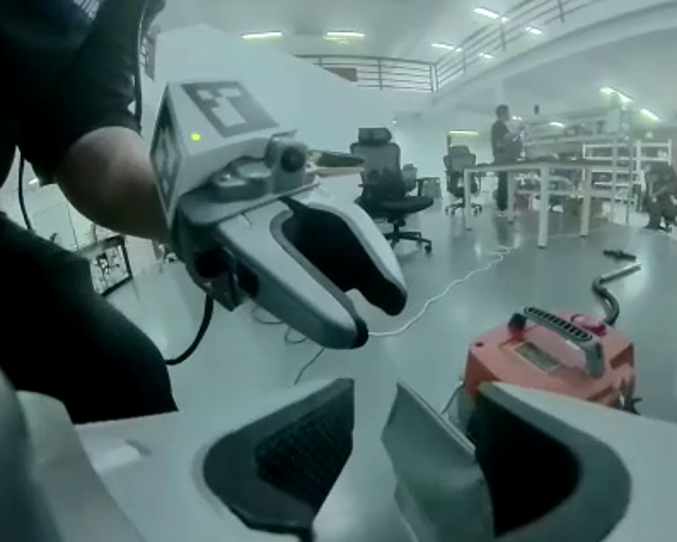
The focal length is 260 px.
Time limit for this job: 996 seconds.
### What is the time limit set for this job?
The time limit is 996 seconds.

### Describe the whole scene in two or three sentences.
A person in dark clothing is beside a pale gripper with black-lined jaws and a box of printed square markers on top, while another pair of jaws shows at the bottom edge. A red machine with a black handle and a hose sits on the smooth grey floor. Behind it are office chairs, a long table, shelves and someone standing in a bright, open room with a railed upper level.

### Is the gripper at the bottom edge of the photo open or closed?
The gripper is open.

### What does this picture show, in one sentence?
It shows a wide-angle view of a large workshop-like room, with gripper jaws in the foreground and a red machine with a hose on the floor.

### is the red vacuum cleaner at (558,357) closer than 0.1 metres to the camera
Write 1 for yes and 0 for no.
0

